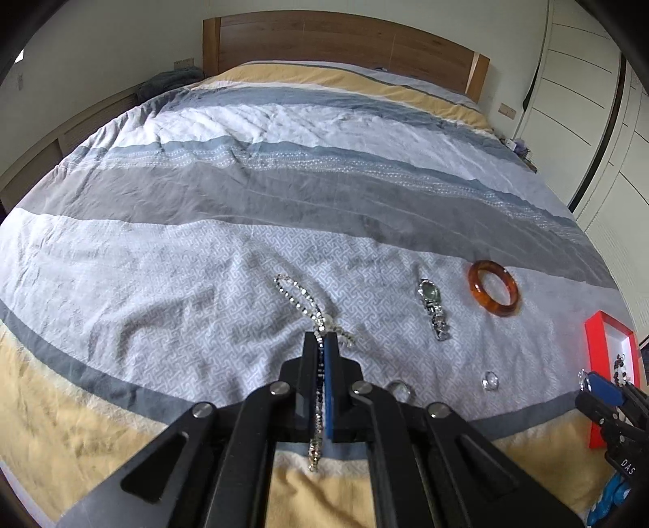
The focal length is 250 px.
depth at the point at (261, 291) (centimeters): 20
closer one (the point at (175, 86), the point at (465, 387)): point at (465, 387)
the point at (145, 128) or the point at (274, 80) nearer camera: point at (145, 128)
estimated depth of the point at (462, 182) (centimeters): 41
camera range to the point at (131, 306) (centimeters): 17
Distance (the point at (462, 182), the point at (145, 128)) (centimeters): 82
